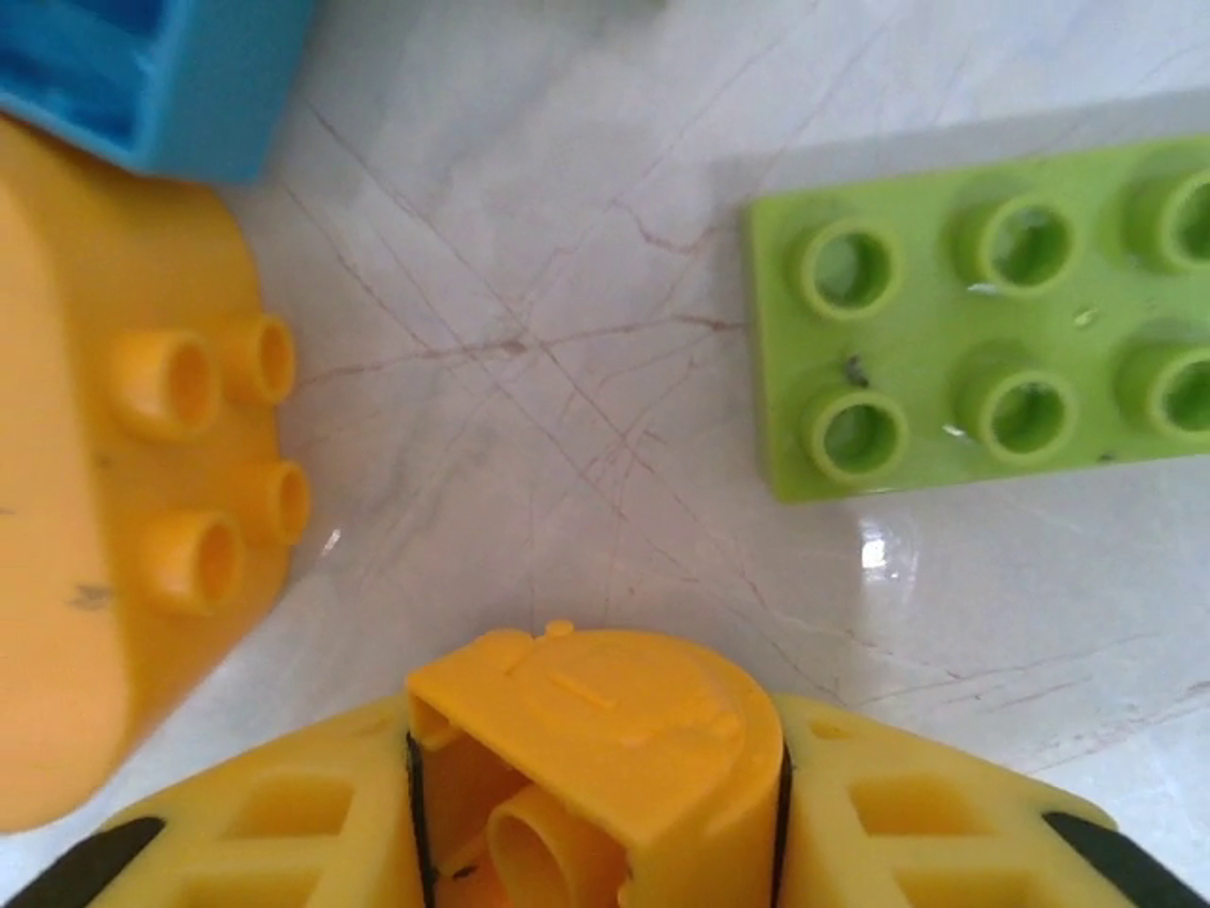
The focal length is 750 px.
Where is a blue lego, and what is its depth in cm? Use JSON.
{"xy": [142, 76], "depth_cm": 5.8}
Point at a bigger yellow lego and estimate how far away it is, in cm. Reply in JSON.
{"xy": [133, 511], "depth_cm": 6.2}
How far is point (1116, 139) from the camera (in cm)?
7.6
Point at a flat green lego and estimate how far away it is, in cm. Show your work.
Location: (1002, 341)
Edges: (970, 168), (1007, 478)
Size in pixels = √((1007 - 970)² + (478 - 168)²) = 312 px
Actual size ≈ 3.1 cm
Depth = focal length · actual size / size in pixels = 750 · 3.1 / 312 = 7.5 cm
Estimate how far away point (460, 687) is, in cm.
7.4
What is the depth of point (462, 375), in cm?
8.5
